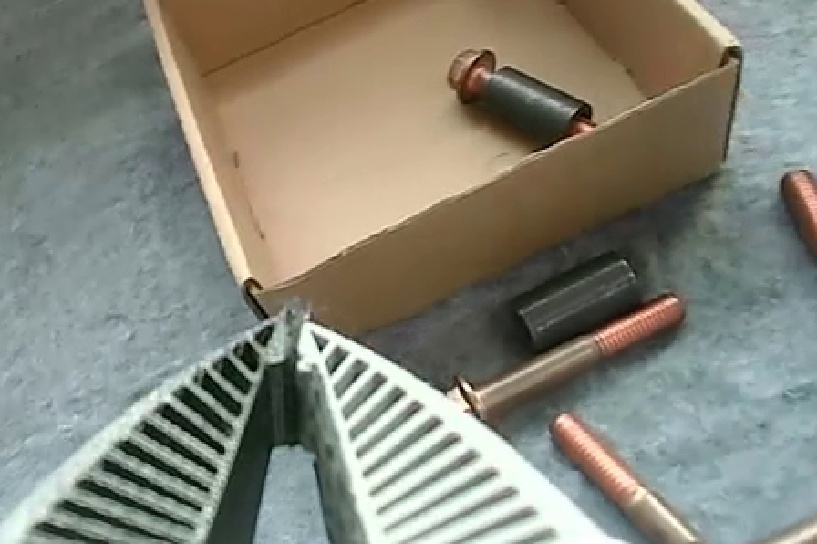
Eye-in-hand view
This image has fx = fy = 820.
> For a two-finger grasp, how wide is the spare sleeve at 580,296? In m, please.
About 0.017 m
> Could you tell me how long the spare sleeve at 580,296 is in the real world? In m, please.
About 0.034 m
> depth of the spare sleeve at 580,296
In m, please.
About 0.234 m
